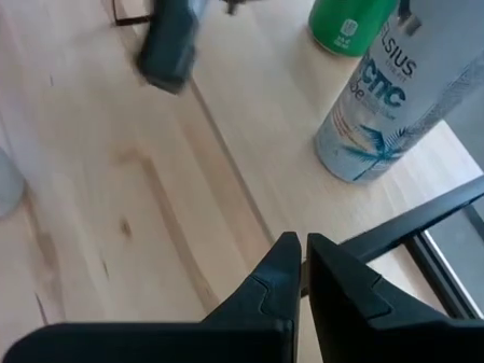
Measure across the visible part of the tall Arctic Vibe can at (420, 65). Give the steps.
Real size ~ 5.0 cm
Endpoints: (384, 25), (456, 104)
Size in pixels = sqrt((456 - 384)**2 + (104 - 25)**2) = 107 px
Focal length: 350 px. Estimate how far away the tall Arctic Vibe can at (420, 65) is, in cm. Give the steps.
Depth = focal length * real size / size in pixels = 350 * 5.0 / 107 = 16.4 cm
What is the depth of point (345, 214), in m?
0.235
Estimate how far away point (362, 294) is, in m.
0.066
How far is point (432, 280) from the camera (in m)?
0.388
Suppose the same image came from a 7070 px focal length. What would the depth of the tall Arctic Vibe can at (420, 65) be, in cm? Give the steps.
Depth = focal length * real size / size in pixels = 7070 * 5.0 / 107 = 330.4 cm
